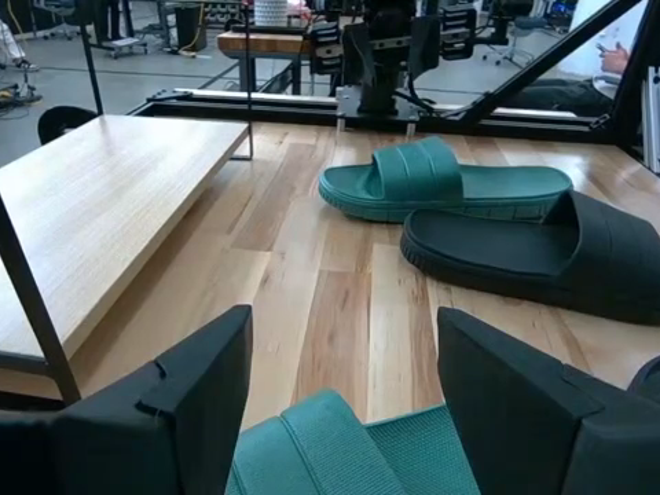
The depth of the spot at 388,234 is 0.445m.
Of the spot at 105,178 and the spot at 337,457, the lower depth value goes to the spot at 337,457.
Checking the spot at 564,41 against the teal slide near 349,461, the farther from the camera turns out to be the spot at 564,41.
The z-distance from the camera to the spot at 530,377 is 0.071m.
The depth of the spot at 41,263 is 0.301m.
